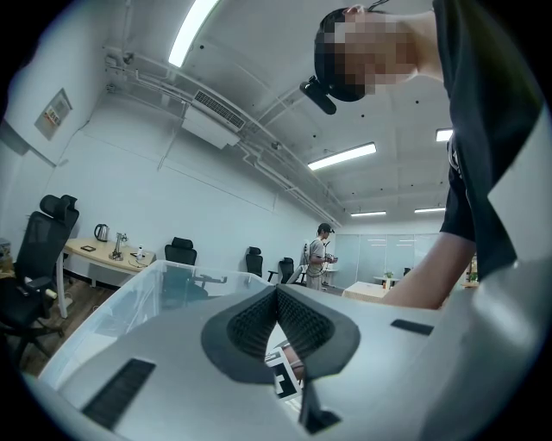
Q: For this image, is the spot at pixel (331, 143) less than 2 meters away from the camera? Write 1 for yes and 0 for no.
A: 0
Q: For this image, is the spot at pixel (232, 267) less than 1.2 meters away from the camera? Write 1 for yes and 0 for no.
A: 0
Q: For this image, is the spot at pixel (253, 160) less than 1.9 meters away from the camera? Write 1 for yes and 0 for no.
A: 0
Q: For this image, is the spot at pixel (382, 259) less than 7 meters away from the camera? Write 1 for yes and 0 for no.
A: 1
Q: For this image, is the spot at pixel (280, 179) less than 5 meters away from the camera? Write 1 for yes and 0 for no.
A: 1
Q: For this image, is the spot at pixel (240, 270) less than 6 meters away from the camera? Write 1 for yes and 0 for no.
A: 1
